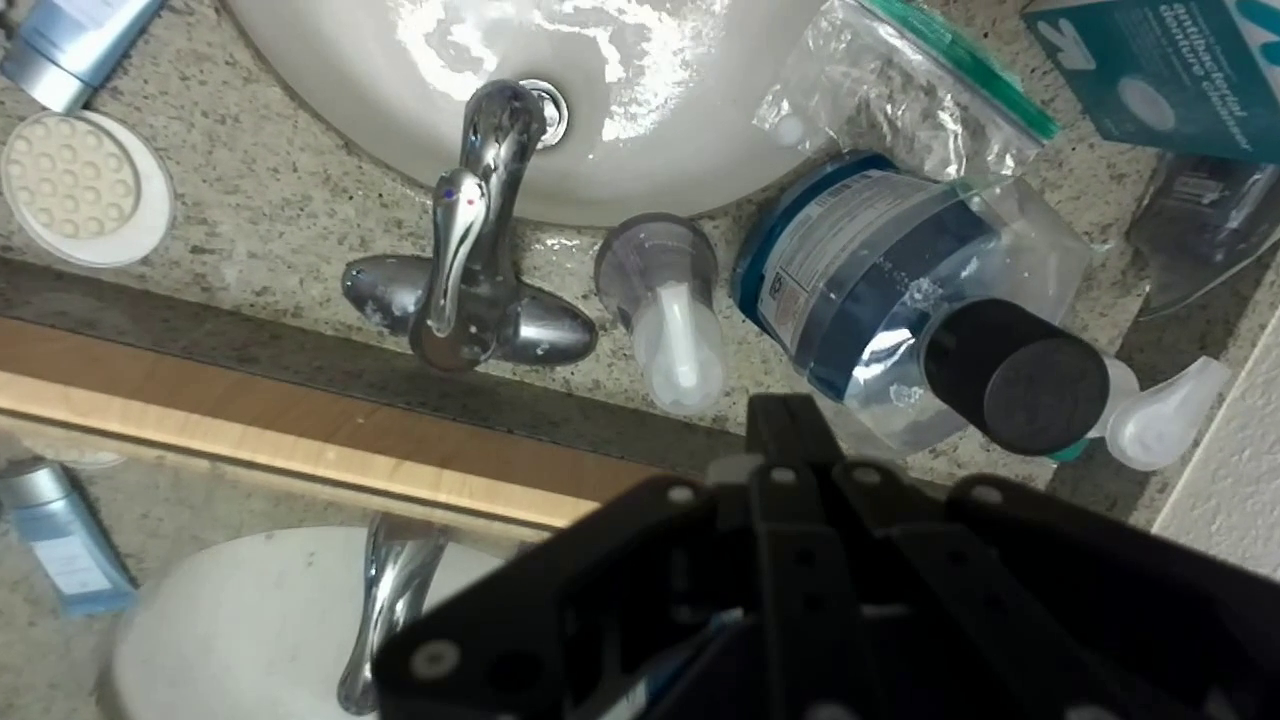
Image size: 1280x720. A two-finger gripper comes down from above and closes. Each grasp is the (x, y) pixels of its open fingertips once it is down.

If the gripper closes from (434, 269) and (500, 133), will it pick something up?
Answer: No

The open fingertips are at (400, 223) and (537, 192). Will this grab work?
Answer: Yes

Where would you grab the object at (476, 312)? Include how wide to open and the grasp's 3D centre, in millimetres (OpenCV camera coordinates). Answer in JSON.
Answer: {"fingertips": [[383, 271], [517, 268]], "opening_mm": 67, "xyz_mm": [-98, -46, 370]}

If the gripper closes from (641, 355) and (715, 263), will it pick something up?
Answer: No

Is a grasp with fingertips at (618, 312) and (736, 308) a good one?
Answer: Yes

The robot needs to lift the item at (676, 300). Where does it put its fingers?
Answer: [[610, 337], [743, 329]]

